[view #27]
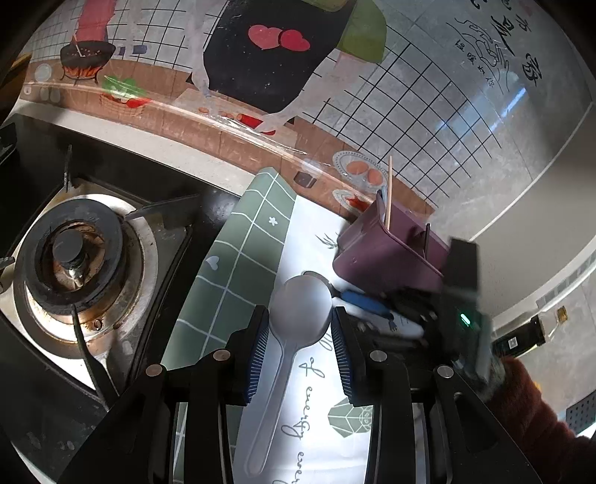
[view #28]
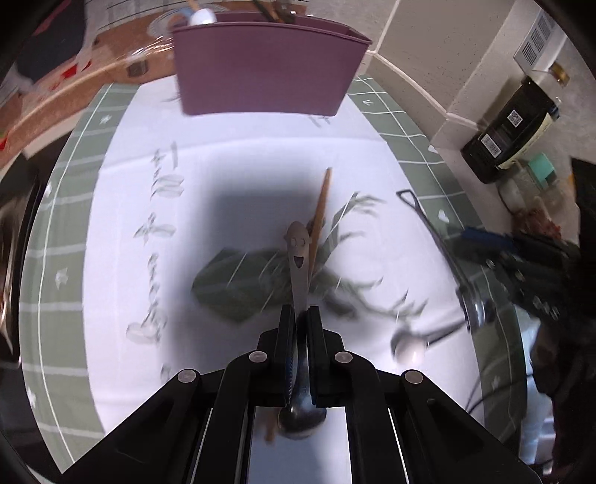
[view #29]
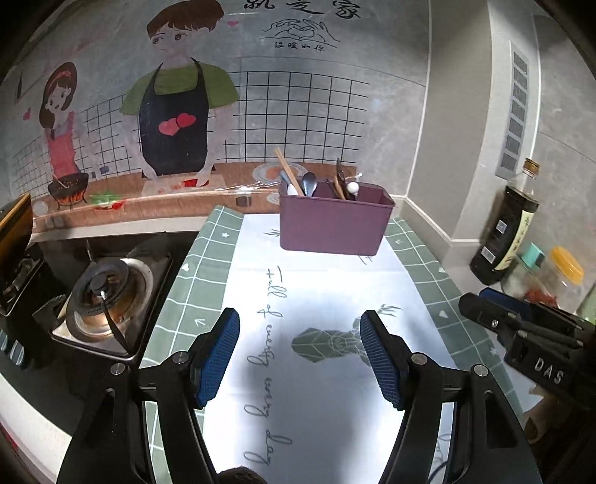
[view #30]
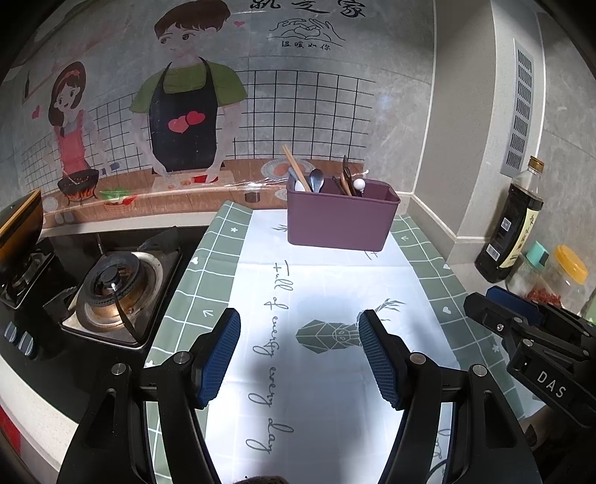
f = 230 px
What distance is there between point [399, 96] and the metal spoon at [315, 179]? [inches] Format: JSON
{"value_in": 10.9}
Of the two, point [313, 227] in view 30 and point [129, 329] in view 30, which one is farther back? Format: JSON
{"value": "point [313, 227] in view 30"}
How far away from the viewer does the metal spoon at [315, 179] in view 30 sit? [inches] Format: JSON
{"value_in": 15.5}
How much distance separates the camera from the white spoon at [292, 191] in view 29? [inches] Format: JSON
{"value_in": 14.7}
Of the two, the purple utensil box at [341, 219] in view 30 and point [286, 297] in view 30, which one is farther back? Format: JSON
{"value": "purple utensil box at [341, 219] in view 30"}
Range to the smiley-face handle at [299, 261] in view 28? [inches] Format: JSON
{"value_in": 5.7}
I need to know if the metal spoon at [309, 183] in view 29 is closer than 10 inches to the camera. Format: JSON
{"value": false}
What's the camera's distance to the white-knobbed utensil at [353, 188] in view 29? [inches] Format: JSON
{"value_in": 15.1}
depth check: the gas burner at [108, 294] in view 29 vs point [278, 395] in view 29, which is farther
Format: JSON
{"value": "gas burner at [108, 294] in view 29"}
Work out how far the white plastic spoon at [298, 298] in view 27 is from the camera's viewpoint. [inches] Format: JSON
{"value_in": 5.1}
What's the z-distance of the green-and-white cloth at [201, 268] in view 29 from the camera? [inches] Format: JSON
{"value_in": 12.9}
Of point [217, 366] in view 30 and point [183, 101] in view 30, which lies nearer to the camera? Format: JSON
{"value": "point [217, 366] in view 30"}
